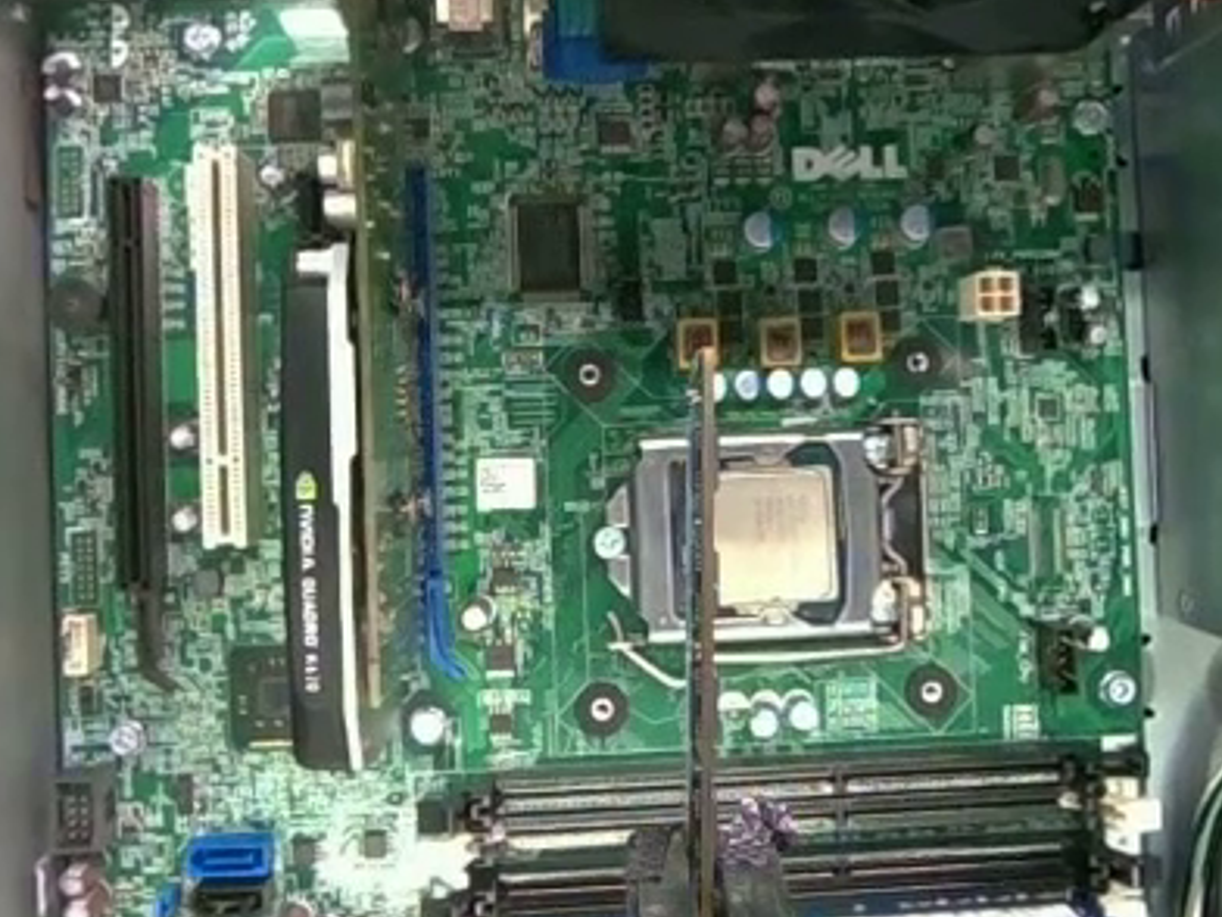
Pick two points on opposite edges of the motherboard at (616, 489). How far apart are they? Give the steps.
Physical span ≈ 24.4 cm
Edges: (56, 513), (1131, 468)
Span in pixels = √((1131 - 56)² + (513 - 468)²) = 1076 px
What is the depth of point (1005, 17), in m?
0.216
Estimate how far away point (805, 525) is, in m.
0.274
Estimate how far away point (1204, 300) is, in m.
0.269
